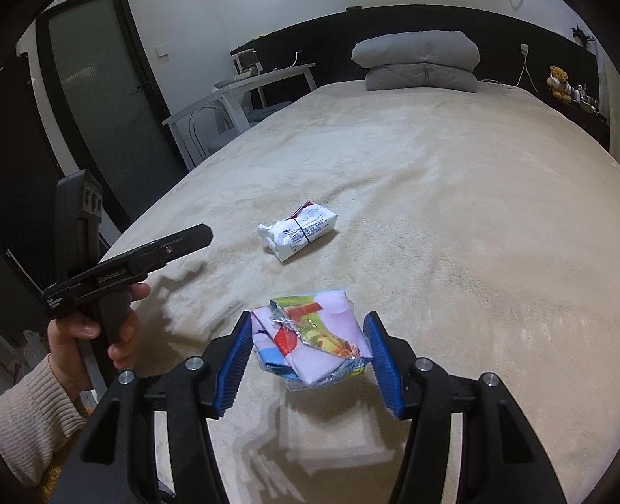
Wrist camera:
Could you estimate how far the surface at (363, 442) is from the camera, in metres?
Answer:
0.122 m
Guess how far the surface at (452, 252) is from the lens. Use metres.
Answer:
0.207 m
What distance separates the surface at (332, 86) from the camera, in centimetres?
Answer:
130.9 cm
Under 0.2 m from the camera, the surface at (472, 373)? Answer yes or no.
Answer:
yes
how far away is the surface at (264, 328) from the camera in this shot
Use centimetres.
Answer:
11.0 cm
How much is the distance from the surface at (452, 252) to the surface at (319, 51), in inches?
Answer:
72.9 in
